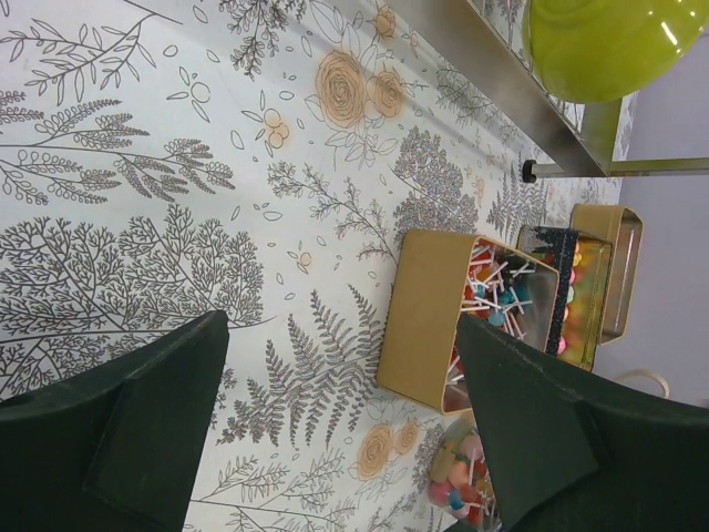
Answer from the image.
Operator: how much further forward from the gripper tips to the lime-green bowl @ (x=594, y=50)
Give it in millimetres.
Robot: 186
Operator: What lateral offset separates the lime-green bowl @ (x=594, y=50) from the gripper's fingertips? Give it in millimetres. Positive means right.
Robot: +150
